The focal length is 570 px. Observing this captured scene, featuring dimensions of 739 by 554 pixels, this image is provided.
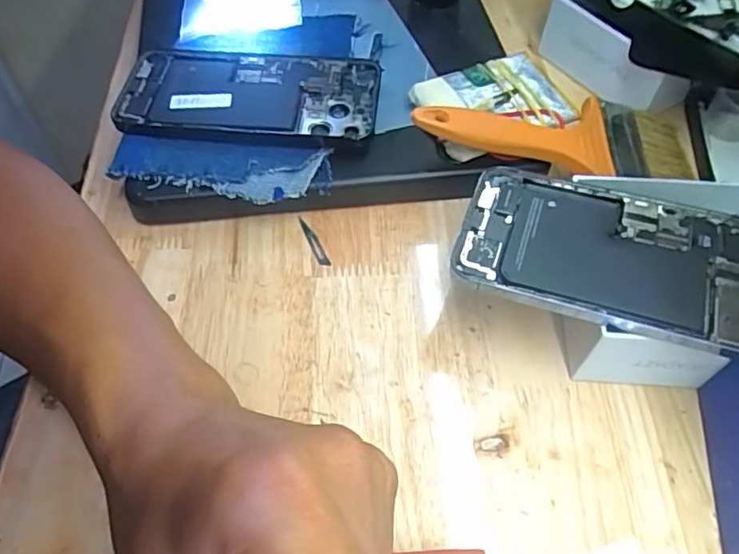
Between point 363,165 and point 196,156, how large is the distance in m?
0.10

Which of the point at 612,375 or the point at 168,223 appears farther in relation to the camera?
the point at 168,223

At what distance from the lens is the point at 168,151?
33.5 cm

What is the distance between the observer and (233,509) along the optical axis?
0.398 feet

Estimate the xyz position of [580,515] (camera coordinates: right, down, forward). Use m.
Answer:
(0.094, 0.106, 0.250)

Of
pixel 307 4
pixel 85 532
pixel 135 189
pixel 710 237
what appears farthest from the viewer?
pixel 307 4

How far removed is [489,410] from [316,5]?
309 millimetres

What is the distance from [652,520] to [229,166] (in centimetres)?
28.2

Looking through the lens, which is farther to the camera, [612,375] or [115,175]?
[115,175]

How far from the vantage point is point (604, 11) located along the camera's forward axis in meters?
0.39

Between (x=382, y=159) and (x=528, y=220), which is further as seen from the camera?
(x=382, y=159)

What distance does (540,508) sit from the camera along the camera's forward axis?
25.2 cm

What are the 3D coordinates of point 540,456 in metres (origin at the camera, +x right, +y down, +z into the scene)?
(0.080, 0.085, 0.266)

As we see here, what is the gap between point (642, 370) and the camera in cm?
27.6

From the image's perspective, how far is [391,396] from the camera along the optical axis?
0.925ft

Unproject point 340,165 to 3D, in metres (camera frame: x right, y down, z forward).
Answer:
(-0.018, -0.065, 0.340)

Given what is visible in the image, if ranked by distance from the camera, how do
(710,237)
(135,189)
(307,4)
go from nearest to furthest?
(710,237) < (135,189) < (307,4)

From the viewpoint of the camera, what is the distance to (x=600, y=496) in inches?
10.06

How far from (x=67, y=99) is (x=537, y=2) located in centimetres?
66.0

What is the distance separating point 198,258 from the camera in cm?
32.5

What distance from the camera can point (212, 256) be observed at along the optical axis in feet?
1.07

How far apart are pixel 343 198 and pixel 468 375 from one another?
131 mm

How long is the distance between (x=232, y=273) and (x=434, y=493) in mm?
160
